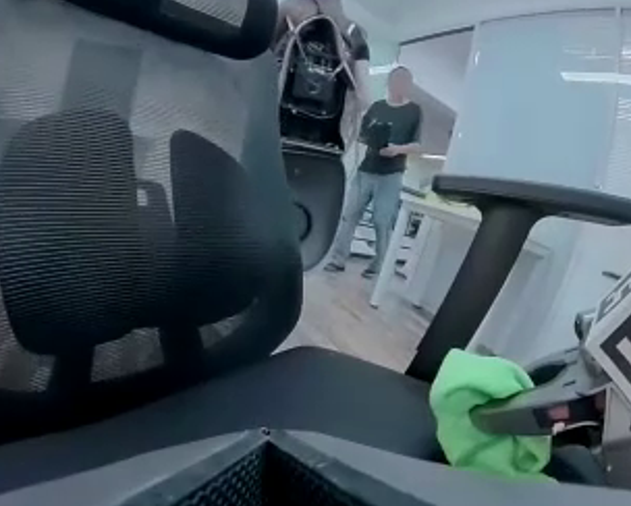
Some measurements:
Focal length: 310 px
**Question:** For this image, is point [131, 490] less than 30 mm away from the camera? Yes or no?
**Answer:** no

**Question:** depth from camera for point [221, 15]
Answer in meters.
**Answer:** 0.383 m

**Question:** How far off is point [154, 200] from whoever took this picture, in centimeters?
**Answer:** 31.0 cm

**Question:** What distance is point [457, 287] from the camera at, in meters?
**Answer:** 0.405 m

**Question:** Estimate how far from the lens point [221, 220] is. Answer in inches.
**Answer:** 15.0 in

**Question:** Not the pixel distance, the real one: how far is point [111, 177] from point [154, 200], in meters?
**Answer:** 0.053 m

